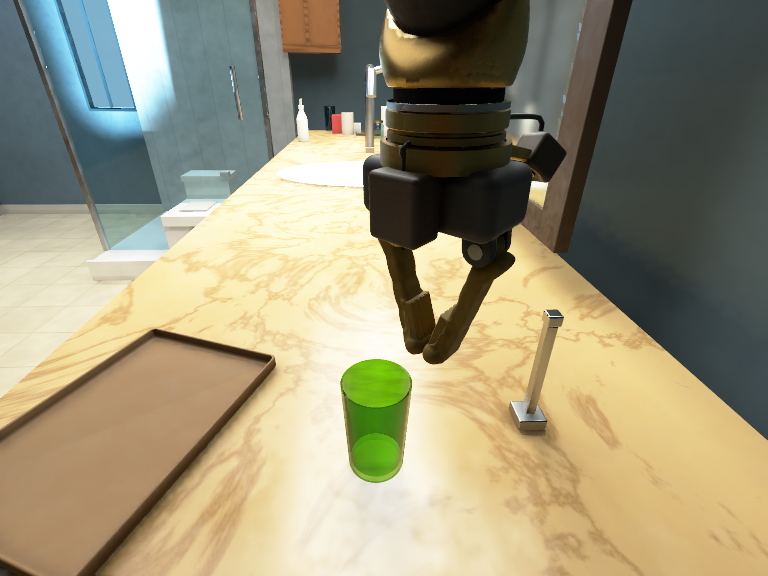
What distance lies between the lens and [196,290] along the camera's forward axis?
2.434ft

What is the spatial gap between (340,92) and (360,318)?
360.1 centimetres

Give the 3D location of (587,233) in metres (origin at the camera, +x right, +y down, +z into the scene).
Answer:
(0.559, -0.150, 1.053)

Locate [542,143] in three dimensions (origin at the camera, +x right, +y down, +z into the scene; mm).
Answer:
(98, -90, 238)

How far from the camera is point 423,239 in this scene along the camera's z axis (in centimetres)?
19.3

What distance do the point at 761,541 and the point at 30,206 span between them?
556.9 centimetres

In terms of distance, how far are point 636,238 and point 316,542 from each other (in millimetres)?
886

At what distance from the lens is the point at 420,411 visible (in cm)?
47.6

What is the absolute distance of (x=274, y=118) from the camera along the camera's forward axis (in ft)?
11.255

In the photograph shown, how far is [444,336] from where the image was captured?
0.812 feet

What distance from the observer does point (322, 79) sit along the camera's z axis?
3.620 m

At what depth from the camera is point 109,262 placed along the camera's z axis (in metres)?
2.686

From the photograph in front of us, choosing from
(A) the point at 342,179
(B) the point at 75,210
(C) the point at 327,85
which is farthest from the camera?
(B) the point at 75,210

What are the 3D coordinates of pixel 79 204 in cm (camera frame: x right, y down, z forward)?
(-320.5, -87.9, 403.8)

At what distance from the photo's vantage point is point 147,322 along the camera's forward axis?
25.32 inches

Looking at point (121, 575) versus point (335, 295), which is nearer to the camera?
point (121, 575)

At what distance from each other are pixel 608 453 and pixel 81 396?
0.638 m

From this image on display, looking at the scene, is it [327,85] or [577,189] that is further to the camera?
[327,85]

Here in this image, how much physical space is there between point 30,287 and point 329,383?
3.182 metres

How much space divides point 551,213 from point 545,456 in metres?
0.465

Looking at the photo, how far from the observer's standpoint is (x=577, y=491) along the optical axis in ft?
1.265

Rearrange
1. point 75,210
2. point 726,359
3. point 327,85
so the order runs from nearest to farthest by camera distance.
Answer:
point 726,359
point 327,85
point 75,210
